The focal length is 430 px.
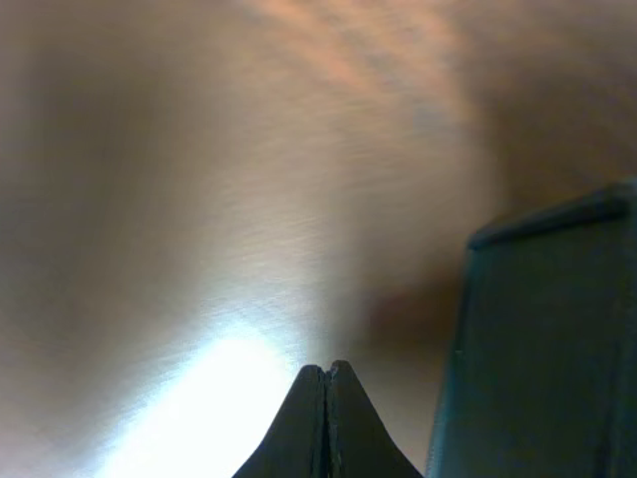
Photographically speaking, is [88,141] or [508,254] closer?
[508,254]

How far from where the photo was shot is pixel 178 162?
0.15m

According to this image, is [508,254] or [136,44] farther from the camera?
[136,44]

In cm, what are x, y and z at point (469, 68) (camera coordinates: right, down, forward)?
(5.1, -5.8, 14.5)

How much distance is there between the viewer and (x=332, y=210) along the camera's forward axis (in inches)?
5.63

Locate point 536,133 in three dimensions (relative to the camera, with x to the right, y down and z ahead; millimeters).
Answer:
(73, -35, 142)

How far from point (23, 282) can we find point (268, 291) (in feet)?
0.28

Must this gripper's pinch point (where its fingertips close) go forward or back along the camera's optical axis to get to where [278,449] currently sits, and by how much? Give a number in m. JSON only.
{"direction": "back", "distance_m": 0.035}

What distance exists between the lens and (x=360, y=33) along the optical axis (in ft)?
0.49

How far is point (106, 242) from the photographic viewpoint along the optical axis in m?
0.15

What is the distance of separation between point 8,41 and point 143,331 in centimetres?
11.6

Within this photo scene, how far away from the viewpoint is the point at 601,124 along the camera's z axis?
0.463 feet

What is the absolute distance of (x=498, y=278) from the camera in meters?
0.13

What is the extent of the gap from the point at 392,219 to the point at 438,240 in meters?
0.02

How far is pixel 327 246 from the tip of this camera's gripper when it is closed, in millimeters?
57

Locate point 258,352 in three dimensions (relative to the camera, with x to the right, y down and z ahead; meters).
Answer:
(-0.019, 0.037, 0.140)

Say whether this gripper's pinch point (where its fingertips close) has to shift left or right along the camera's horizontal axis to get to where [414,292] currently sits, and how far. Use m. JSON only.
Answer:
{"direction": "right", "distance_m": 0.030}

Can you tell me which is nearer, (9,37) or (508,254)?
(508,254)

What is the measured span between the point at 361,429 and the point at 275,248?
8.4 cm

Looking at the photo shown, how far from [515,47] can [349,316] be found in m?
0.11

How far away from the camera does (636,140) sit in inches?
5.51

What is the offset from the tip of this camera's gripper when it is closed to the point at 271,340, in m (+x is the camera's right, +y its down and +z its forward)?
(-0.016, -0.002, 0.045)

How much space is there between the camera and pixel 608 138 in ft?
0.46

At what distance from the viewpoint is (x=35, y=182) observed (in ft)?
0.49

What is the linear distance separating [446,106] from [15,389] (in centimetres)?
17.2
